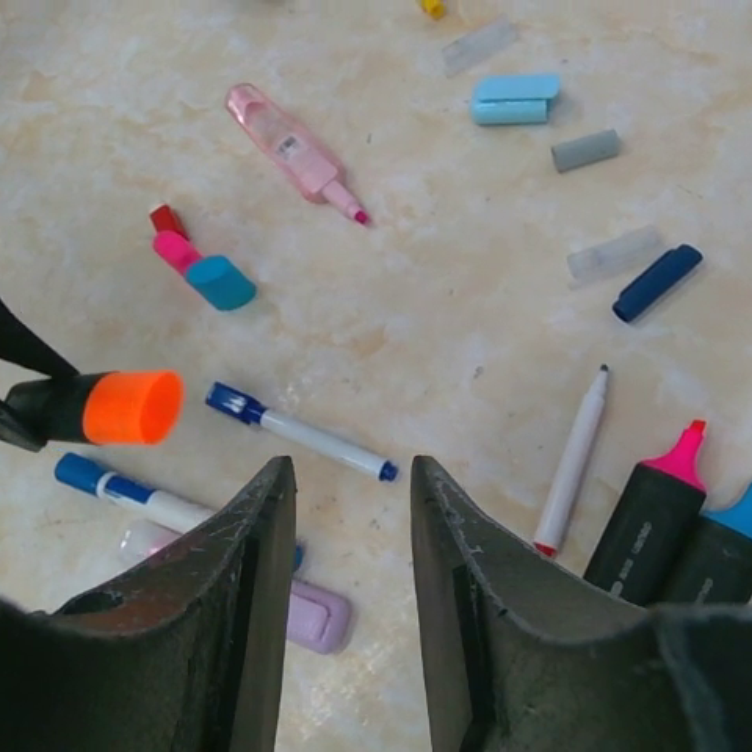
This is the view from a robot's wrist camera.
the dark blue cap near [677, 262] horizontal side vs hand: right
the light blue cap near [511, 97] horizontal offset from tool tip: right by 75mm
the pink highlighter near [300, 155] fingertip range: 269mm
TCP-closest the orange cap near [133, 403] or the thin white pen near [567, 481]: the orange cap
